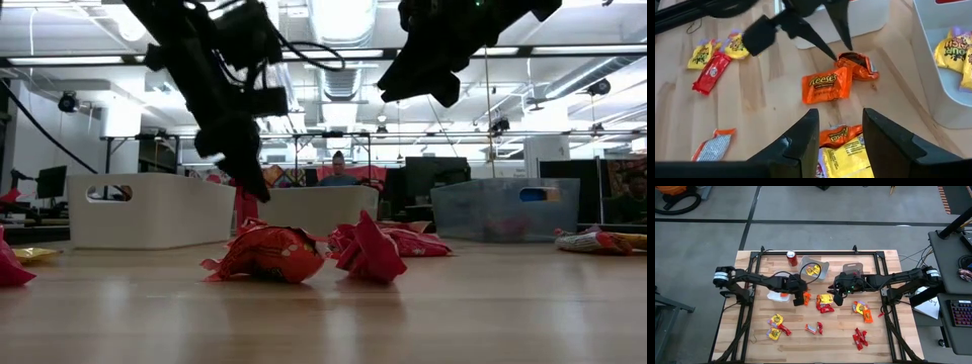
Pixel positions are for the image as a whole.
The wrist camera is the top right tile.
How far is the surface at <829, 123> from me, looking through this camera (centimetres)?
30.3 centimeters
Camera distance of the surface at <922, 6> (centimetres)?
30.5 centimeters
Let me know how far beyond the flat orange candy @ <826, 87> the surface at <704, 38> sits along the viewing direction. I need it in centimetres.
17.5 centimeters
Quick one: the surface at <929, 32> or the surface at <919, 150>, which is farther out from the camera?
The surface at <929, 32>
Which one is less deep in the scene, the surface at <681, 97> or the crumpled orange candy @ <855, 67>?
The crumpled orange candy @ <855, 67>
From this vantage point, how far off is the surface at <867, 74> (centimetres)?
31.0 centimeters
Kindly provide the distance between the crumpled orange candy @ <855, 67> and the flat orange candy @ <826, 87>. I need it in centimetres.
5.7 centimeters
